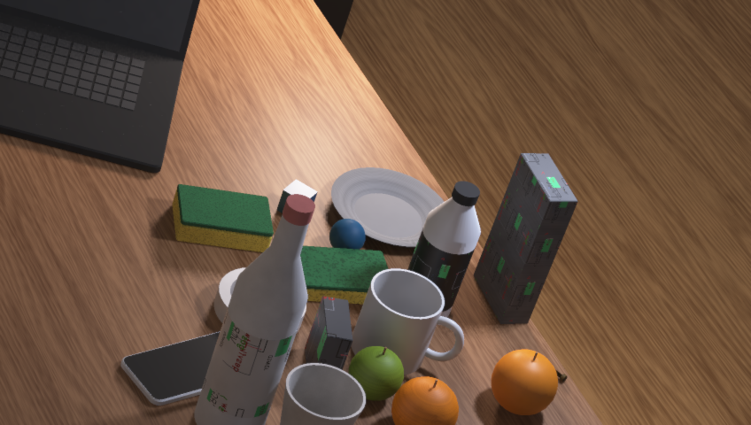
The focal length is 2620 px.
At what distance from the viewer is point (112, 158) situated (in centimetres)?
311.3

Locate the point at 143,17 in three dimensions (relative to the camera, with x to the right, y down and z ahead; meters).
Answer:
(-0.291, -0.246, 3.299)

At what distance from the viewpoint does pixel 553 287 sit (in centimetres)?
442.9

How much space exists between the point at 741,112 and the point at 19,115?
7.346 feet

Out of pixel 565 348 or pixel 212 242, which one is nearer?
pixel 212 242

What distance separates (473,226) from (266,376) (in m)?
0.374

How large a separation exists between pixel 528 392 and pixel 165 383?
1.338 feet

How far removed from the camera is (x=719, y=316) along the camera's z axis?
4.497m

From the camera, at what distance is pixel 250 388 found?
2736 millimetres

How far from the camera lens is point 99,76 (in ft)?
10.596

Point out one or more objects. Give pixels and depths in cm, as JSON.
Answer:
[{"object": "bottle", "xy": [448, 243], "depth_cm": 297.9}]

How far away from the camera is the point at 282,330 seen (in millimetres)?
2695

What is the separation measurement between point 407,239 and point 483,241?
4.389 ft

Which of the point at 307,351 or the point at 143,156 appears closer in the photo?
the point at 307,351

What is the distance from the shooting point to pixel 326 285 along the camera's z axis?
300.5 centimetres

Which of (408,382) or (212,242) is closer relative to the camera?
(408,382)

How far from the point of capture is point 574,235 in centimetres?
456.8

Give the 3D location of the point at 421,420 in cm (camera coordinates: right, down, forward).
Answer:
(5.0, 22.4, 282.9)
